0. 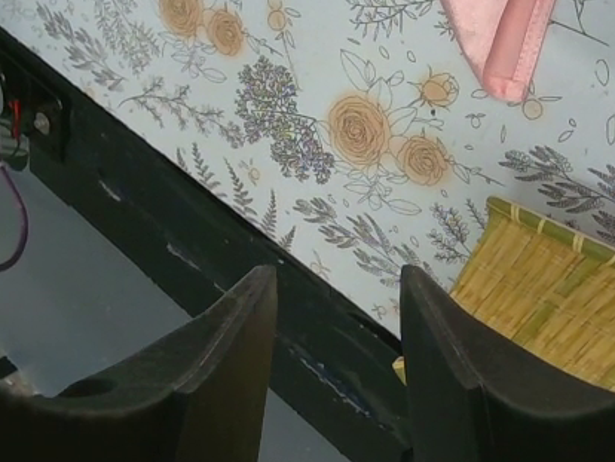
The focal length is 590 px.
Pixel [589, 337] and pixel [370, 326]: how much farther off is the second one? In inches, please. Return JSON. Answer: {"result_in": 4}
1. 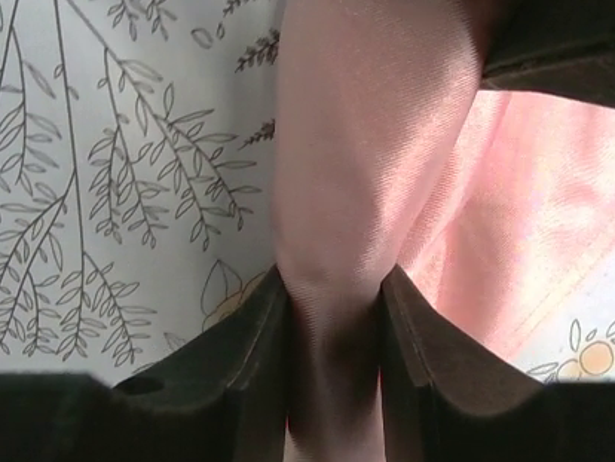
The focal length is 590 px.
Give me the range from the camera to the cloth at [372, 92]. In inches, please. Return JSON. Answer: {"result_in": 4}
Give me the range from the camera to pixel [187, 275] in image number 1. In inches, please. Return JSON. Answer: {"result_in": 6}
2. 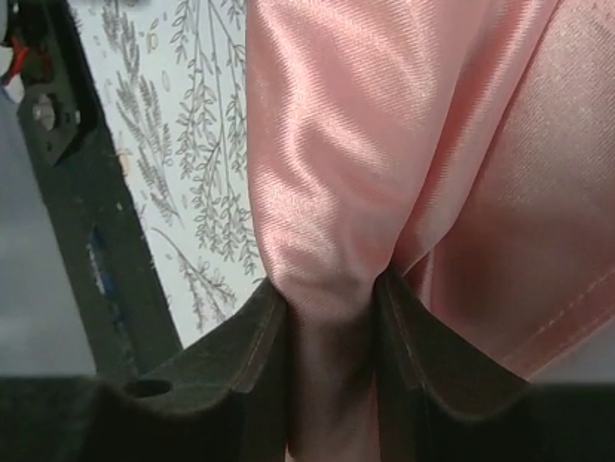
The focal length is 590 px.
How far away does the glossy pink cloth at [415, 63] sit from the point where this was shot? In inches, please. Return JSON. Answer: {"result_in": 4}
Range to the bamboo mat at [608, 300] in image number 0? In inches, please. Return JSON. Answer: {"result_in": 10}
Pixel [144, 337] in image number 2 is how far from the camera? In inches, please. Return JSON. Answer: {"result_in": 12}
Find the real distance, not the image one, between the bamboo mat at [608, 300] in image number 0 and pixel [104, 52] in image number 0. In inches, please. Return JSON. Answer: {"result_in": 15}
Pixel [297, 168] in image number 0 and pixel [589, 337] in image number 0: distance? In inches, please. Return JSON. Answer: {"result_in": 7}
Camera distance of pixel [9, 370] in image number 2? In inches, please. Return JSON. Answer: {"result_in": 23}
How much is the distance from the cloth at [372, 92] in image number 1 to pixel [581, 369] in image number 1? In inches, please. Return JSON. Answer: {"result_in": 5}
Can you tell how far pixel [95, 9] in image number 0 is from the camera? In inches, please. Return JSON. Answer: {"result_in": 17}
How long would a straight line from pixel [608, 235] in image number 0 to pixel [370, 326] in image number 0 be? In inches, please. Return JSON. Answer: {"result_in": 6}
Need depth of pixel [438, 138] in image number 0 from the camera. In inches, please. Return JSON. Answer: {"result_in": 11}
